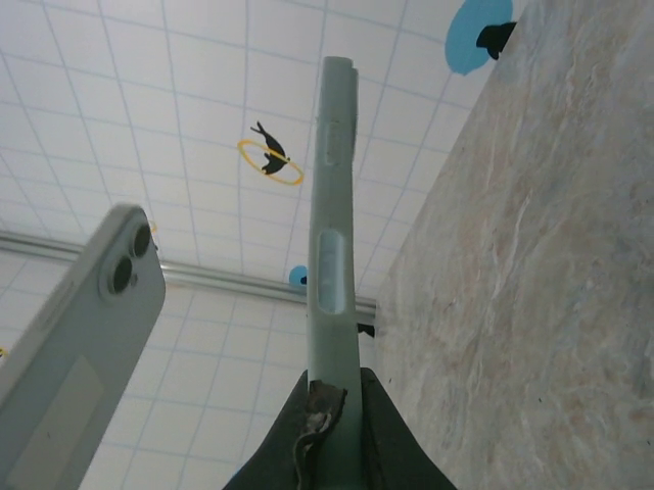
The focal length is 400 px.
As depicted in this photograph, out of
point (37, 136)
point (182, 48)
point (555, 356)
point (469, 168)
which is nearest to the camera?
point (555, 356)

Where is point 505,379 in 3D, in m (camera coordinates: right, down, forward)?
(0.129, 0.099, 0.295)

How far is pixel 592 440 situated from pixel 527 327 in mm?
87

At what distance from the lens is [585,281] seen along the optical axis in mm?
231

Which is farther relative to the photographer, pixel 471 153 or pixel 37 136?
pixel 37 136

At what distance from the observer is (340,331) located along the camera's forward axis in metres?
0.08

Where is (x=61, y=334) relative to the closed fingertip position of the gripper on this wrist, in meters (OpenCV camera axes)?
(-0.085, -0.007, 0.027)

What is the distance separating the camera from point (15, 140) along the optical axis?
2.009ft

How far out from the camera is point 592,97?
0.839 ft

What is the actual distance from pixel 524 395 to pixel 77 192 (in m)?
0.74

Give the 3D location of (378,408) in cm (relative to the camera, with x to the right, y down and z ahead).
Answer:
(0.9, 2.9, 7.2)

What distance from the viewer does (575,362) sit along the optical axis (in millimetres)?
225

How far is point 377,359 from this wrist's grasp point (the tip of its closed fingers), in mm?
630

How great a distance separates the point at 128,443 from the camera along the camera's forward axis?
25.48 inches

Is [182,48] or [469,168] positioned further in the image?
[182,48]

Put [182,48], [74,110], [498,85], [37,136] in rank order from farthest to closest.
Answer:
[37,136]
[74,110]
[182,48]
[498,85]

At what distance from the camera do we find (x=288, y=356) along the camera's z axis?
0.78 m

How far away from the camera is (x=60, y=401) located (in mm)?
123

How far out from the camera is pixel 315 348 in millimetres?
80

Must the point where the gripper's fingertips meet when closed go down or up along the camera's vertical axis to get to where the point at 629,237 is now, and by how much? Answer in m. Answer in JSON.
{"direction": "up", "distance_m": 0.039}

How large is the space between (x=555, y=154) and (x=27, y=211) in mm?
867

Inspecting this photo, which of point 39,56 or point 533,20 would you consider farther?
point 39,56

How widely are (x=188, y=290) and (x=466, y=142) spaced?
0.62 metres

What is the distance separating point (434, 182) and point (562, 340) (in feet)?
1.25

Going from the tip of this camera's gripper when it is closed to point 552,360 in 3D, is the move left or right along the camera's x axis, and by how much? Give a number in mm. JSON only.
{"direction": "right", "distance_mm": 135}

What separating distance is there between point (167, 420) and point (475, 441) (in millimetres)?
553

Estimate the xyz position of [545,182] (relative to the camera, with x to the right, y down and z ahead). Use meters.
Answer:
(0.157, -0.047, 0.292)
